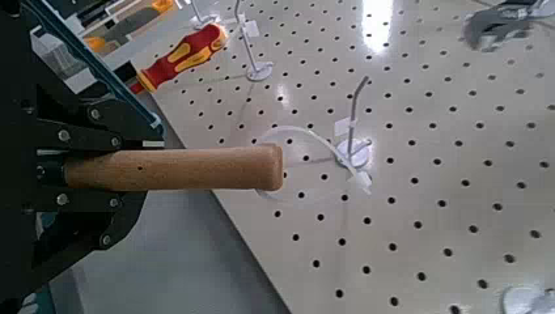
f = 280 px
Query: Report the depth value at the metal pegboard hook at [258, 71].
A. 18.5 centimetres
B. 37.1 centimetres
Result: B
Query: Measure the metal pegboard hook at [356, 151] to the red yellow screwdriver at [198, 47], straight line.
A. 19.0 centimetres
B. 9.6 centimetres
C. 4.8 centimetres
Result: A
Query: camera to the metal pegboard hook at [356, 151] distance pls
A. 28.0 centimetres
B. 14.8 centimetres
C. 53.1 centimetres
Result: A
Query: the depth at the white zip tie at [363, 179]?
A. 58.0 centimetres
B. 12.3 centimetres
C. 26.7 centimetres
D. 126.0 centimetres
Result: C
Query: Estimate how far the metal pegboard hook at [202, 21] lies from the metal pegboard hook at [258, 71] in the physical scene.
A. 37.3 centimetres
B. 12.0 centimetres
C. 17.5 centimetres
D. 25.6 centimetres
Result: C
